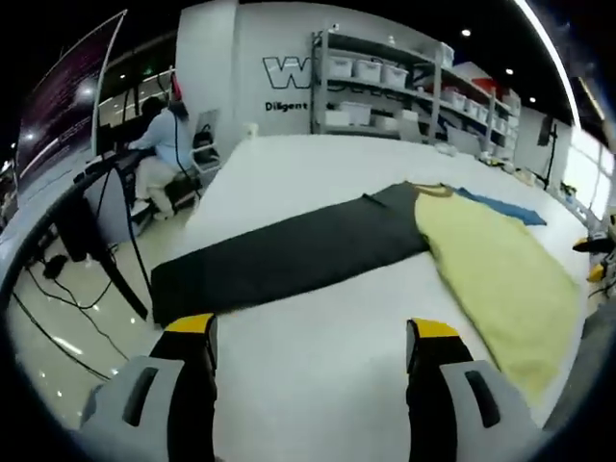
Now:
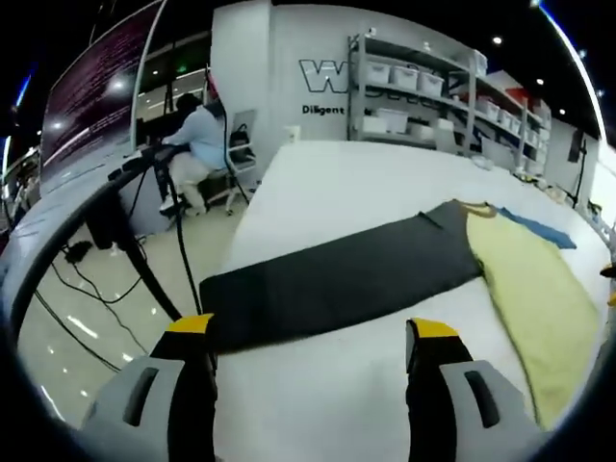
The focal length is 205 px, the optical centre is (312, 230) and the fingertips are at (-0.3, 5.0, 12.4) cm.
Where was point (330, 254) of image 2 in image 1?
[271, 236]
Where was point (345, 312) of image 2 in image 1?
[279, 288]
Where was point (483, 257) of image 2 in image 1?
[429, 233]
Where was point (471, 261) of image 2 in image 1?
[416, 237]
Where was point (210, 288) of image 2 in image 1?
[159, 273]
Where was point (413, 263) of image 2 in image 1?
[353, 240]
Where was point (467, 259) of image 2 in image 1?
[412, 235]
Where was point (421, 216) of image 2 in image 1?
[365, 197]
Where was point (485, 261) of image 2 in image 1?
[431, 236]
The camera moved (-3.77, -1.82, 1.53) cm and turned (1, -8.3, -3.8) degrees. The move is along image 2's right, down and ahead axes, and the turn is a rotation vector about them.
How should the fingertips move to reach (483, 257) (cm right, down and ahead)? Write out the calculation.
Match in image 1: (429, 233)
Lens distortion: too large to triangulate
Depth by eye ≈ 20.9 cm
Right of the camera ≈ 24.0 cm
Down from the camera ≈ 3.8 cm
Offset = (right, down, depth) - fingertips = (24.0, 3.8, 20.9) - (-0.3, 5.0, 12.4) = (24.3, -1.2, 8.5) cm
Between the fingers? no
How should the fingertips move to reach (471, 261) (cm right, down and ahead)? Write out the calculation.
Match in image 1: (416, 237)
Lens distortion: too large to triangulate
Depth by eye ≈ 20.5 cm
Right of the camera ≈ 20.7 cm
Down from the camera ≈ 4.1 cm
Offset = (right, down, depth) - fingertips = (20.7, 4.1, 20.5) - (-0.3, 5.0, 12.4) = (21.0, -0.9, 8.1) cm
Between the fingers? no
